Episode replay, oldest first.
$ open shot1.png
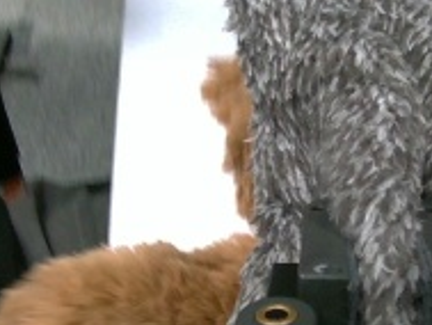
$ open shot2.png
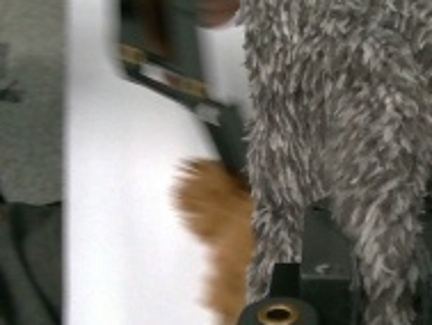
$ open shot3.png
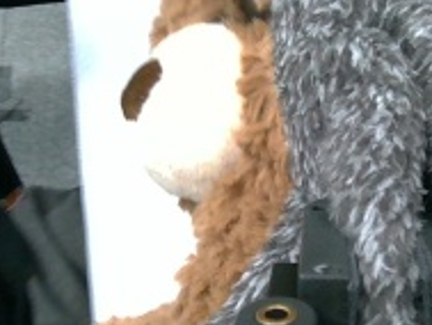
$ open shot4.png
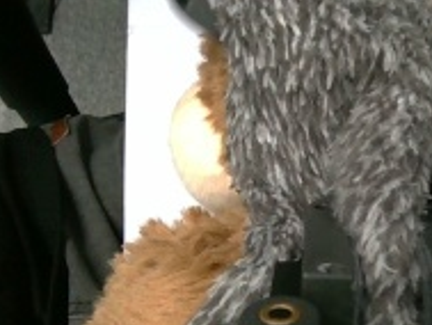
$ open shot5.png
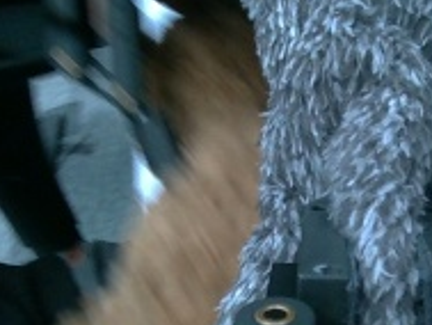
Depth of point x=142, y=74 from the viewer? approx. 0.203 metres
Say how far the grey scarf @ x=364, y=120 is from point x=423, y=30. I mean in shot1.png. approx. 0.048 metres
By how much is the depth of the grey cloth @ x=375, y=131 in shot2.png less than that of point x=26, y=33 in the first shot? 1.390 metres
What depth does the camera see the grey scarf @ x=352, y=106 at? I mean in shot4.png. approx. 0.092 metres
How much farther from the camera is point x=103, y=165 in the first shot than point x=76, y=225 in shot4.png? 0.801 metres
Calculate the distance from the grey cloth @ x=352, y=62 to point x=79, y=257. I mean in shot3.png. approx. 0.361 metres
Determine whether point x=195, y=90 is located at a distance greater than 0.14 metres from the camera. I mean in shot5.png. yes
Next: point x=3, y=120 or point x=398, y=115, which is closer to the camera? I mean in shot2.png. point x=398, y=115
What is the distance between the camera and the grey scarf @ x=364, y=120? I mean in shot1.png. approx. 0.092 metres
